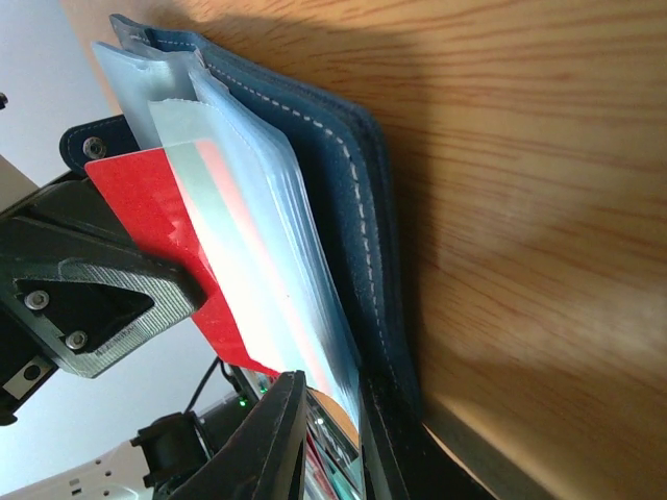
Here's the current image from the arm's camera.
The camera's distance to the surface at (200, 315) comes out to 14.0 centimetres.
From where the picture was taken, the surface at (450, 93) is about 4.3 centimetres away.
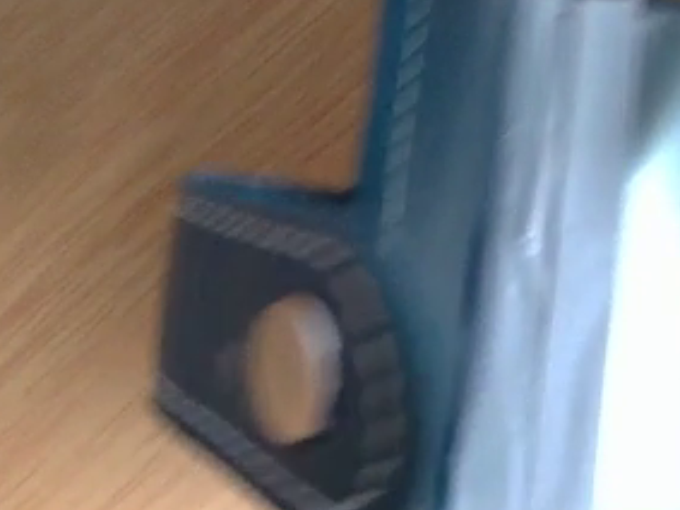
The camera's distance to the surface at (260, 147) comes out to 16.2 centimetres.
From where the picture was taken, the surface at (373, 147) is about 8.7 centimetres away.
